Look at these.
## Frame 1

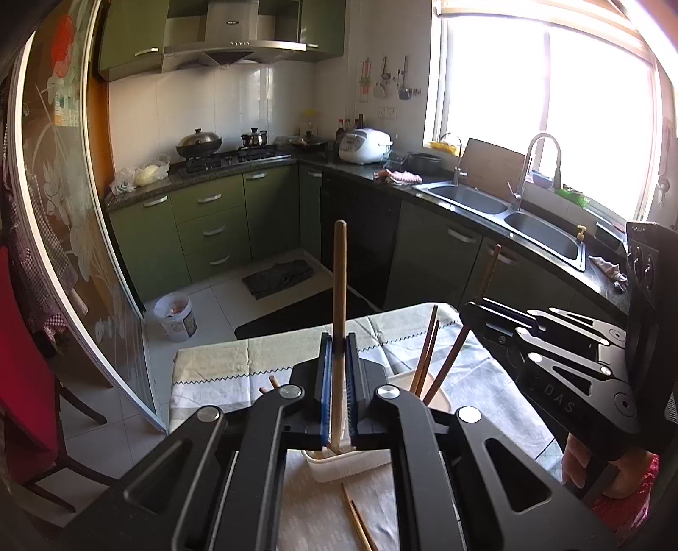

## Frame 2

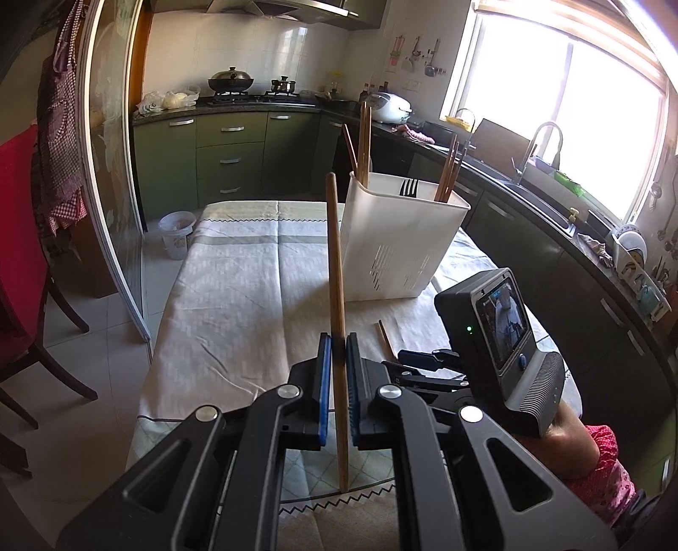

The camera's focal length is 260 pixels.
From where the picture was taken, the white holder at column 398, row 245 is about 0.30 m away.
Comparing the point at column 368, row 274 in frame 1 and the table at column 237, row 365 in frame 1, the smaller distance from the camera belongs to the table at column 237, row 365 in frame 1.
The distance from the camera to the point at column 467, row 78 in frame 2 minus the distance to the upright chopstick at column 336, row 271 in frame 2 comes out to 1.11 m.
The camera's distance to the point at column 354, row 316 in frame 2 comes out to 0.34 m.
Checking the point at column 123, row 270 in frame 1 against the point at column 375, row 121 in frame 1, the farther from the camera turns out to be the point at column 375, row 121 in frame 1.
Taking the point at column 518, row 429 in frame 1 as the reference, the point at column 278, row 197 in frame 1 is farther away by 1.40 m.
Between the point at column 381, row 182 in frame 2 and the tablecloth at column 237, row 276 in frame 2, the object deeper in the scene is the tablecloth at column 237, row 276 in frame 2.
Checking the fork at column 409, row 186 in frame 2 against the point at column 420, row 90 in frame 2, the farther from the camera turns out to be the point at column 420, row 90 in frame 2.
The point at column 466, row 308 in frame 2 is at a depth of 0.14 m.
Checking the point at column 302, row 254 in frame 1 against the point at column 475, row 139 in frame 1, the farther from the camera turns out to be the point at column 302, row 254 in frame 1.
